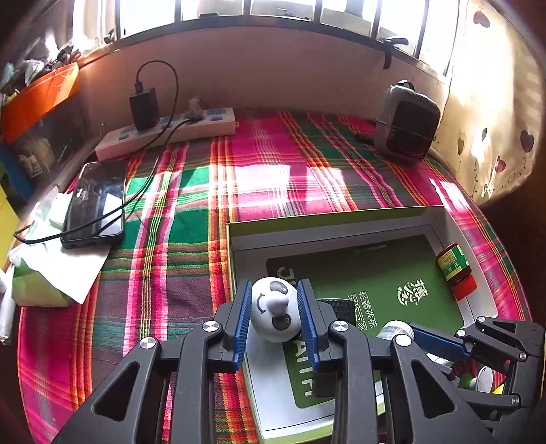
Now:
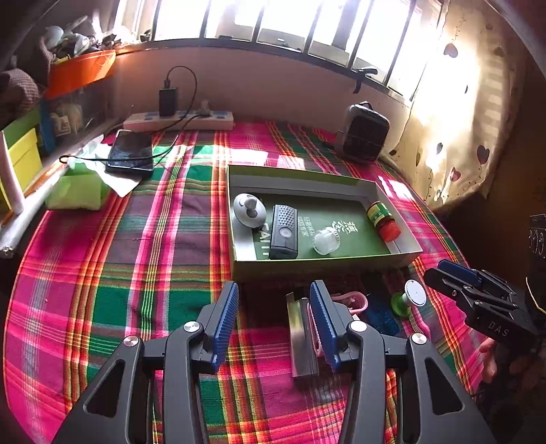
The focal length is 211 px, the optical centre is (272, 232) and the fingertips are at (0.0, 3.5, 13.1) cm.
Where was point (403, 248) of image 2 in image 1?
[475, 305]
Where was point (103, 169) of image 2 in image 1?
[58, 248]
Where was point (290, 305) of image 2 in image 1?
out of view
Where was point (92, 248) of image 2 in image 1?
[74, 369]
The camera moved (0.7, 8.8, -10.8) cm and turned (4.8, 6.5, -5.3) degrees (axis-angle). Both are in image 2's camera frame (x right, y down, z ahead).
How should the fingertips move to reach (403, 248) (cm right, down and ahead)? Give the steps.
Same point in image 1: (475, 305)
Lens distortion: too large to triangulate
Estimated depth ~ 26.1 cm
Right of the camera ~ 18.9 cm
Down from the camera ~ 2.3 cm
From the fingertips = (right, down, depth) - fingertips = (18.9, 2.3, 26.1) - (0.0, 3.5, 13.1) = (18.9, -1.2, 13.0) cm
Between the fingers? no
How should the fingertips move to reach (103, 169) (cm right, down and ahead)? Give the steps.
Same point in image 1: (58, 248)
Lens distortion: too large to triangulate
Estimated depth ~ 19.6 cm
Right of the camera ~ -21.7 cm
Down from the camera ~ -8.0 cm
From the fingertips = (right, down, depth) - fingertips = (-21.7, -8.0, 19.6) - (0.0, 3.5, 13.1) = (-21.7, -11.5, 6.5) cm
Between the fingers? no
